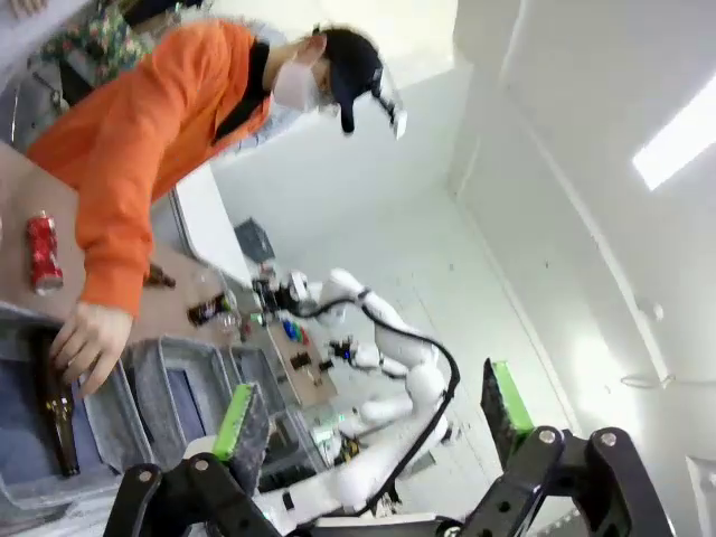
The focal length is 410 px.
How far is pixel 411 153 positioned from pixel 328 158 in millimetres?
731

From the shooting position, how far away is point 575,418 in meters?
3.362

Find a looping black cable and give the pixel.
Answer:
(453,379)

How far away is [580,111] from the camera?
1.645 metres

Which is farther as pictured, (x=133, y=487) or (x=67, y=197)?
(x=67, y=197)

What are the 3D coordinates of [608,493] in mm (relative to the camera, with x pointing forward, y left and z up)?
(75, -61, -54)

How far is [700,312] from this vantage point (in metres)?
1.384

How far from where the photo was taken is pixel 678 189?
127.0 centimetres

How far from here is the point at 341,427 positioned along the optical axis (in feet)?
7.147

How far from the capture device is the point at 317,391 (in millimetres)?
2605

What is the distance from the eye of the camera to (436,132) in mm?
3008

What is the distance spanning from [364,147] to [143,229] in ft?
8.508

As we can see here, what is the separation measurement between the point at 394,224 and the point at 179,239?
8.953 feet

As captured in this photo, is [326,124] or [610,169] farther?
[326,124]

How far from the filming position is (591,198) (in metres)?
1.903

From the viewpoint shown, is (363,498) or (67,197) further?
(363,498)

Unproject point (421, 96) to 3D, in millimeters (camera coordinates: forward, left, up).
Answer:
(2526, -422, 1195)

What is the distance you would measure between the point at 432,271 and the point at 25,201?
11.435 ft
